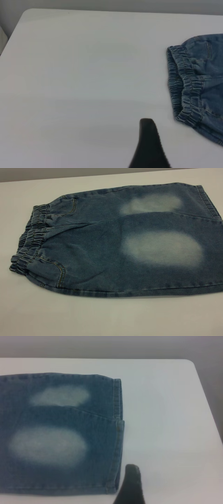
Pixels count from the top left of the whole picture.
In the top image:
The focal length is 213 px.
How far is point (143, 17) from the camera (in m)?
0.709
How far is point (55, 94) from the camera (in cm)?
51.6
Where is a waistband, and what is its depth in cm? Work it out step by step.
Position in the image: (184, 87)
Opposite edges: (169, 87), (202, 85)
Span in the image = √((202 − 169)² + (87 − 85)²) = 33 px
Physical span ≈ 7.7 cm
Distance from the camera = focal length × physical span / span in the image = 213 × 7.7 / 33 = 49.7 cm
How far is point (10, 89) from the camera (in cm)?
52.5
